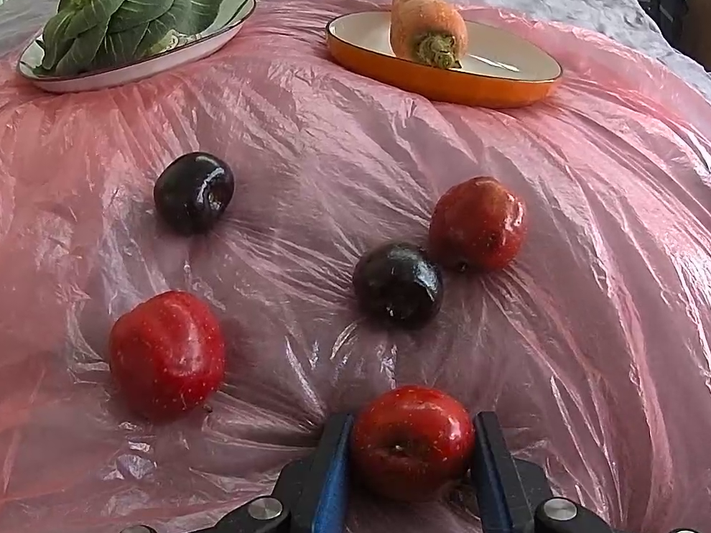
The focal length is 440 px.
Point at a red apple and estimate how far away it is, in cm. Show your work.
Location: (412, 441)
Edges: (352, 433), (470, 454)
Span in pixels = sqrt((470 - 352)^2 + (454 - 433)^2) = 120 px
True span: about 2.9 cm
Depth = focal length * true span / span in pixels = 440 * 2.9 / 120 = 10.6 cm
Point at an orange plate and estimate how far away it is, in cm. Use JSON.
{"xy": [523, 65], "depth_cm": 28.9}
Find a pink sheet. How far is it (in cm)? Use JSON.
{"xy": [640, 357], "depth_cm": 13.2}
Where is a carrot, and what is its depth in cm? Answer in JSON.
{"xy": [428, 29], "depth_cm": 22.5}
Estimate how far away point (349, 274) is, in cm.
13.8
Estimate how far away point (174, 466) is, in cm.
8.9
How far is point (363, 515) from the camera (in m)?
0.10
